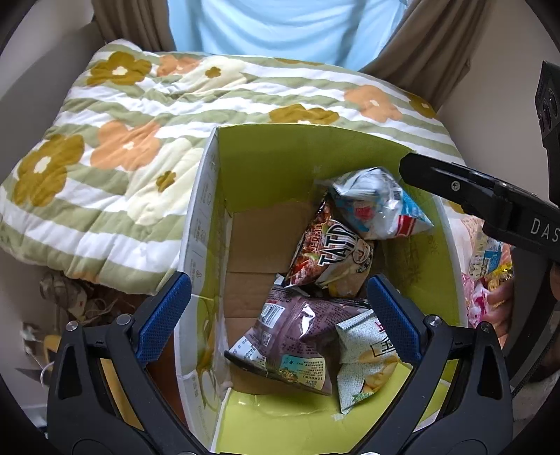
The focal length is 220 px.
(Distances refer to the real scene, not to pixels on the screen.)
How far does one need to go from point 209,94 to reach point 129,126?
319 mm

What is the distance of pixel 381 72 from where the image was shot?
0.982 metres

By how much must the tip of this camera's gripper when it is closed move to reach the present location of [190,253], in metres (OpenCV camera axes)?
(-0.066, -0.007, 0.016)

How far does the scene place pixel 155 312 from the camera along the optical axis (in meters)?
0.073

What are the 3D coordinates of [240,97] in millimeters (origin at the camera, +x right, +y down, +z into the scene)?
(-147, -433, 702)

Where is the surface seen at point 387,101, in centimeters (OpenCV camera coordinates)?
(50.8, -54.1, 83.6)

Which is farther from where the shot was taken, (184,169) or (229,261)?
(184,169)

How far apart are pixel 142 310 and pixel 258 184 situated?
0.209 m

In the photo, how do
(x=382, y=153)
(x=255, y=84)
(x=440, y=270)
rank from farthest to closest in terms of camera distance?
1. (x=255, y=84)
2. (x=382, y=153)
3. (x=440, y=270)

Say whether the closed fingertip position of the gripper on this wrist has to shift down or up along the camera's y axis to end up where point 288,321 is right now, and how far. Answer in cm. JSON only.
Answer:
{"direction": "down", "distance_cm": 6.0}

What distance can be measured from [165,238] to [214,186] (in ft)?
1.011

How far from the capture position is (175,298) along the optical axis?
90 millimetres

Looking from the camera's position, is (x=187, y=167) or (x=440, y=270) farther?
(x=187, y=167)

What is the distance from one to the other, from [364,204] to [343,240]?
1.60 inches

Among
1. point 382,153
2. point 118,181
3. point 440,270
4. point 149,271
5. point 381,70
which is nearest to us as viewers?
point 440,270

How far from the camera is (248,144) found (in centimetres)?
21.6

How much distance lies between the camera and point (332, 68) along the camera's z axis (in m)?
0.854

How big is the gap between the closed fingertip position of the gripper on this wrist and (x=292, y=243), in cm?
14.9

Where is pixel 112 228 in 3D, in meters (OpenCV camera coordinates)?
(-0.414, 0.033, 0.413)

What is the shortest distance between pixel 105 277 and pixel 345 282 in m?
0.531

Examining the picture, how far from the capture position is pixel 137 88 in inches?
23.59

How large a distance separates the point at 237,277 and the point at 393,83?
1.405 m

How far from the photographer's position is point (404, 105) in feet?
2.826

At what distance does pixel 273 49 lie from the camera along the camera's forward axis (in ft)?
3.382

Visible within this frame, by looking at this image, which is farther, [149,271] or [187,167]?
[187,167]

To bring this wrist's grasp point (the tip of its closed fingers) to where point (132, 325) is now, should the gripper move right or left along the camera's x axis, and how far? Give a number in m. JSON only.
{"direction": "left", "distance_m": 0.058}

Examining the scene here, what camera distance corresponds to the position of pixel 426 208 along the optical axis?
0.720ft
